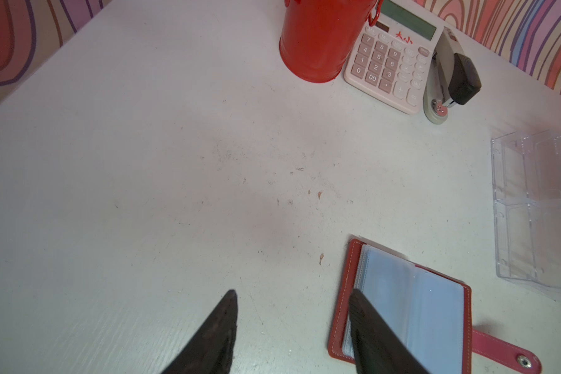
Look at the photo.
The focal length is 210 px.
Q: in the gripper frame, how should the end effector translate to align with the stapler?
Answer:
Right by 8.4 inches, up by 2.9 inches
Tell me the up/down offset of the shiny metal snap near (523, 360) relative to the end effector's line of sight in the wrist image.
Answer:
Down by 6.2 inches
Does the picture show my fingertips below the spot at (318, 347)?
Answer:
No
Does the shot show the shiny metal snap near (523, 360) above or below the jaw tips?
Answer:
Below
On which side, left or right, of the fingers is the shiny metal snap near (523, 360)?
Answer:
Right
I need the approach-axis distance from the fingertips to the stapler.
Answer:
9.6 inches
